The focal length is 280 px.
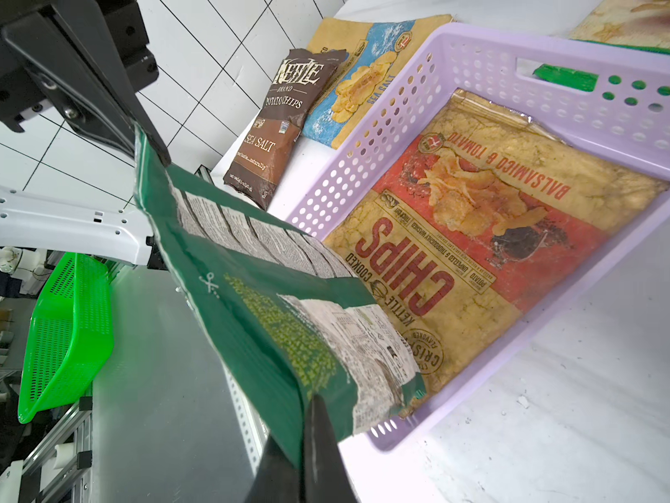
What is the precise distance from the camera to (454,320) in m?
0.30

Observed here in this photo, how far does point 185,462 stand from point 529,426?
0.45 meters

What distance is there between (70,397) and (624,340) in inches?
36.30

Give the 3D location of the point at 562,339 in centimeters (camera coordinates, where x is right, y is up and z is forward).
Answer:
(19.0, -7.0, 26.6)

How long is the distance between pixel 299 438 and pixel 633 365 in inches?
11.53

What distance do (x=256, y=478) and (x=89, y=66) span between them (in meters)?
0.18

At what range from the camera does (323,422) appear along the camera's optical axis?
0.254 ft

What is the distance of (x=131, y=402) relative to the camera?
1.684 ft

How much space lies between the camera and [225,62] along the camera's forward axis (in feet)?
1.84

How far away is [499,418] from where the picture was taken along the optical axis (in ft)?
0.87

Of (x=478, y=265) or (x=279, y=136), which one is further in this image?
(x=279, y=136)

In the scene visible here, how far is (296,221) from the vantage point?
36.4 cm

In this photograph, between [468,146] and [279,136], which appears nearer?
[468,146]

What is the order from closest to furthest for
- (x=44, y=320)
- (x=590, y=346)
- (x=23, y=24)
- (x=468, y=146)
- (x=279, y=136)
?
(x=23, y=24) < (x=590, y=346) < (x=468, y=146) < (x=279, y=136) < (x=44, y=320)

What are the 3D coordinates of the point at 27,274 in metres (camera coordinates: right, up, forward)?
(-1.191, -0.084, 0.942)

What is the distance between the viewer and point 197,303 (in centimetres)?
7.2

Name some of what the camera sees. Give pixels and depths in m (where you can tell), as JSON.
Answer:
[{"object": "green bag", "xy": [258, 313]}, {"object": "basket", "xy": [475, 56], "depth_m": 0.320}, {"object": "CHIPS bag", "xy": [496, 226], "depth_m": 0.309}]

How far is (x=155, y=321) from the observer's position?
55.7 centimetres
